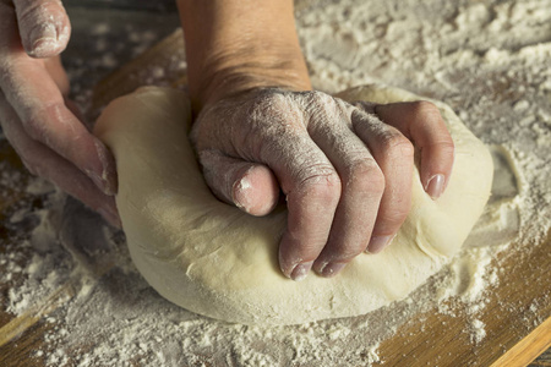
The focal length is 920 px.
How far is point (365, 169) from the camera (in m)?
0.453
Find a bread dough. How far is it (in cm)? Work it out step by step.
Location: (246, 244)
Endpoints: (118, 203), (459, 247)
Size in pixels = sqrt((459 - 118)^2 + (247 - 203)^2) = 344 px
True size ≈ 18.5 cm
Distance = focal length * true size / size in pixels = 920 * 18.5 / 344 = 49.5 cm
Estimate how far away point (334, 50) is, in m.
0.690
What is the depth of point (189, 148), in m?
0.547
